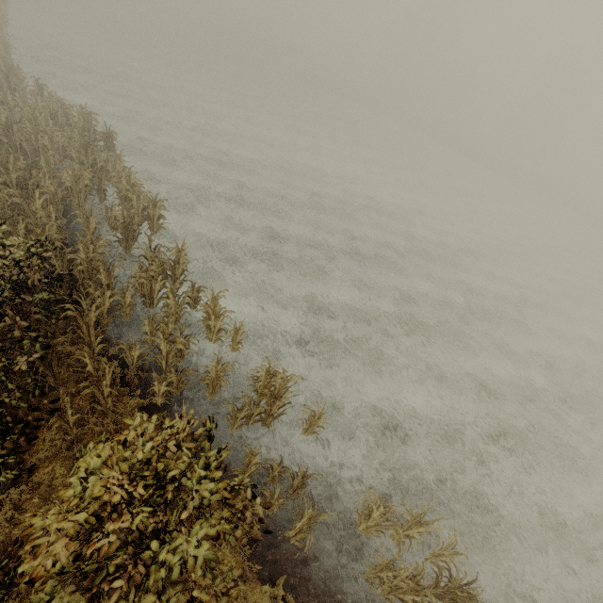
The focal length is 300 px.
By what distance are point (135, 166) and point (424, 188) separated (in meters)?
26.1

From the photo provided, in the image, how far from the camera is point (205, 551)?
135 inches

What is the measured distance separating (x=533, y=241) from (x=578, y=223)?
18.8 m

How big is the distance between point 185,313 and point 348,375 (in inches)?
231

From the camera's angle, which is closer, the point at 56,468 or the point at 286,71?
the point at 56,468

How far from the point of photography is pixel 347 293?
13.5 metres

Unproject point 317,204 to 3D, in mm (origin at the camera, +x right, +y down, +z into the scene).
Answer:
(1060, -6211, 19391)

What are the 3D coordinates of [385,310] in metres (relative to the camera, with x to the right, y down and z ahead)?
(3.76, 0.40, 13.44)

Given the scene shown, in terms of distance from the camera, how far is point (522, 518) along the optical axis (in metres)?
8.42

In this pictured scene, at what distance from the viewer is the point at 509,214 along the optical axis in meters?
32.7

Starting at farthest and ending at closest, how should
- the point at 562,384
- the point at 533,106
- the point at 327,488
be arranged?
the point at 533,106
the point at 562,384
the point at 327,488

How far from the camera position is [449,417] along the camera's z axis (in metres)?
10.2

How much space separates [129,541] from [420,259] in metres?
17.9

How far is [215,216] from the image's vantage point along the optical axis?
1488cm

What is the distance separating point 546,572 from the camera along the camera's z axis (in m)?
7.61

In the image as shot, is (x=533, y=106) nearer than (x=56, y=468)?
No

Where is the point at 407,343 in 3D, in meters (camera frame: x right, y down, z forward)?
(4.32, 1.71, 12.29)

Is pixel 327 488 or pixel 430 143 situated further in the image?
pixel 430 143

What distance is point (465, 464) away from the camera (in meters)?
9.11

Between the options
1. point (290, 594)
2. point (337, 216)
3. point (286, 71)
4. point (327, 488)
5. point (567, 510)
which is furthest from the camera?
point (286, 71)

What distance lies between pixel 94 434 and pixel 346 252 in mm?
12864
